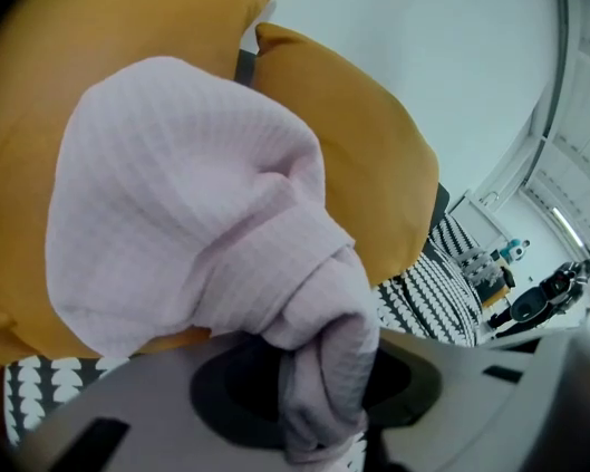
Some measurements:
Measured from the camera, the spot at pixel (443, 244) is 74 cm away.
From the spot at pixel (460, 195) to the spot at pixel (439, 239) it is 46 cm.
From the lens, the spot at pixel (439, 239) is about 75 cm away.
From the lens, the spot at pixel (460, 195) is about 84 cm away.
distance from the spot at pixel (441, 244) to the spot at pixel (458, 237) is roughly 14 cm
